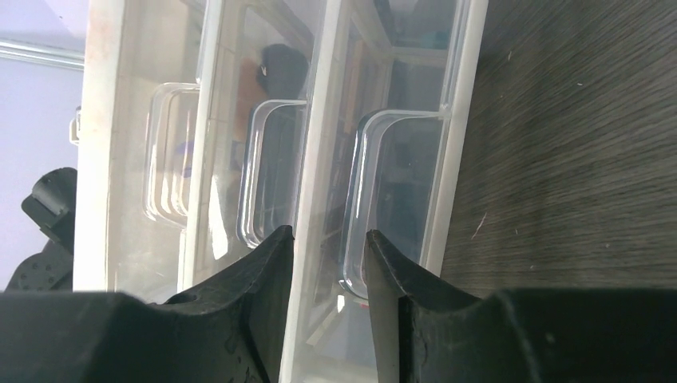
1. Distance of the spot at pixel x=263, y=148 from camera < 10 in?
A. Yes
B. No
A.
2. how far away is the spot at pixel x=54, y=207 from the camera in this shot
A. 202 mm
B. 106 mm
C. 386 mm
C.
